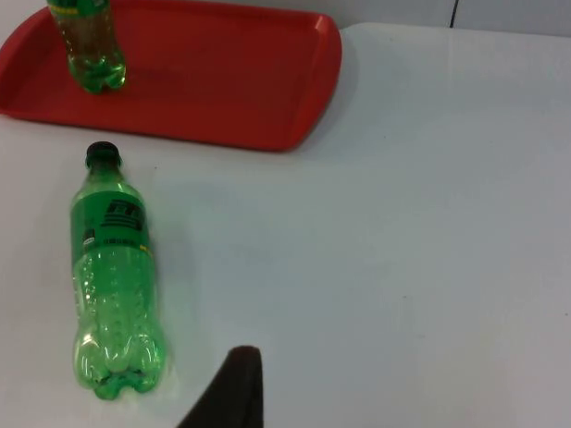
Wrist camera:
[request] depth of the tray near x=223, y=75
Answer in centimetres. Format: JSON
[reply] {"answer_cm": 66.1}
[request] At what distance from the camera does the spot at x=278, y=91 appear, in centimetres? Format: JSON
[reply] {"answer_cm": 63.9}
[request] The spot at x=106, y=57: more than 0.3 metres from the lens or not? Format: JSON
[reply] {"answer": true}
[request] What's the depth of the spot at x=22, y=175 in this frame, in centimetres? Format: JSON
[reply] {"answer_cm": 55.9}
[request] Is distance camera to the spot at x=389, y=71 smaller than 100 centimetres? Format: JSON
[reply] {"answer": true}
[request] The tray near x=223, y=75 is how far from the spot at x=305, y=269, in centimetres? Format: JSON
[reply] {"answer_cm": 29.0}
